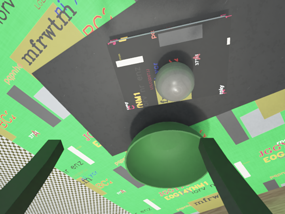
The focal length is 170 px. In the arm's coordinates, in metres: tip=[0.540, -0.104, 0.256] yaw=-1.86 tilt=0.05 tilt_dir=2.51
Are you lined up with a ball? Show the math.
Ball: at (174, 81)
Going straight down, the gripper lands at: (138, 68)
Offset right in the image ≈ 0.048 m
Offset up in the image ≈ 0.002 m
Image right, in the arm's axes = (cos(yaw), sin(yaw)) = (cos(-1.86), sin(-1.86)) = (-0.285, -0.958)
Image up, in the arm's axes = (-sin(yaw), cos(yaw)) = (0.958, -0.285)
Move = offset right · image right + offset up · image up = 0.048 · (-0.285, -0.958) + 0.002 · (0.958, -0.285) = (-0.012, -0.047) m
New position = tip + move = (0.540, -0.104) + (-0.012, -0.047) = (0.528, -0.151) m
Length of the move = √((-0.012)² + (-0.047)²) = 0.049 m
Lined up (within 0.02 m)? 0.049 ≥ 0.02, so no
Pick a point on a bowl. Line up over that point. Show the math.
Bowl: at (165, 156)
Going straight down, the gripper lands at: (138, 68)
Offset right in the image ≈ 0.054 m
Offset up in the image ≈ -0.217 m
Image right, in the arm's axes = (cos(yaw), sin(yaw)) = (cos(-1.86), sin(-1.86)) = (-0.285, -0.958)
Image up, in the arm's axes = (-sin(yaw), cos(yaw)) = (0.958, -0.285)
Move = offset right · image right + offset up · image up = 0.054 · (-0.285, -0.958) + (-0.217) · (0.958, -0.285) = (-0.223, 0.010) m
New position = tip + move = (0.540, -0.104) + (-0.223, 0.010) = (0.317, -0.094) m
Length of the move = √((-0.223)² + 0.010²) = 0.223 m
Already lined up (within 0.02 m)? 0.223 ≥ 0.02, so no
